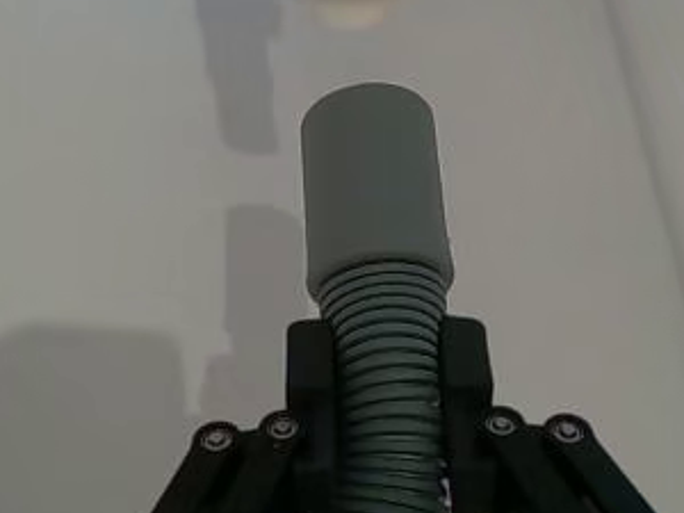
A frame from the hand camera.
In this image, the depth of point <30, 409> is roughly 200 mm.
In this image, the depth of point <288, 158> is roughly 310 mm.
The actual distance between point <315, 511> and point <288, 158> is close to 180 mm.
